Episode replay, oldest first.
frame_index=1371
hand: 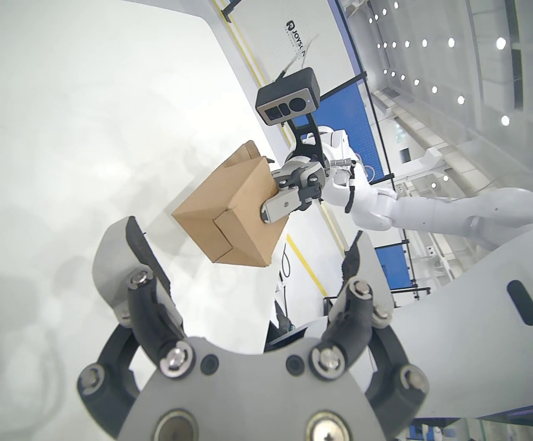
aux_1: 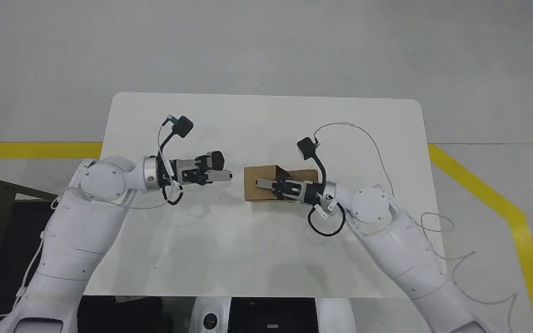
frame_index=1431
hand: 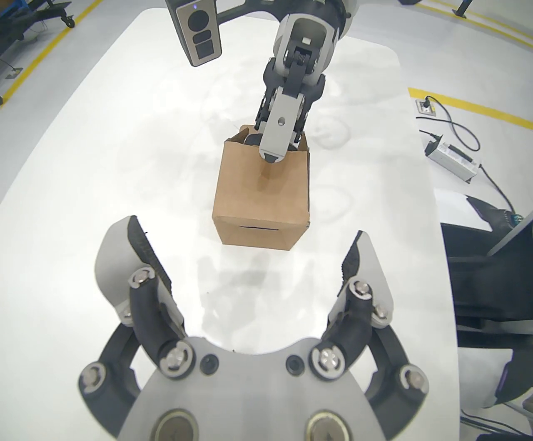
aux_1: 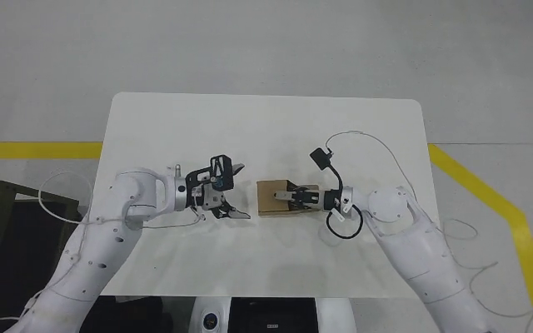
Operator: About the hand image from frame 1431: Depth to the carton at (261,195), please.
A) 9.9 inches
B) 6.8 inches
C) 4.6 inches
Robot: B) 6.8 inches
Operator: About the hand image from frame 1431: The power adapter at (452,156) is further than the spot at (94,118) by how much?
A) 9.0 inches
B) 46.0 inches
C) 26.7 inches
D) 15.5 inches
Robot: C) 26.7 inches
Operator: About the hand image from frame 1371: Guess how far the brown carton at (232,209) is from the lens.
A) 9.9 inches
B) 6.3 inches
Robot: B) 6.3 inches
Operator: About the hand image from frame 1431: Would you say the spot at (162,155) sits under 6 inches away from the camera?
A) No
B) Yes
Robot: A) No
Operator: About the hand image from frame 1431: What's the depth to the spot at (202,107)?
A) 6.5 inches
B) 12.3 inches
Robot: B) 12.3 inches
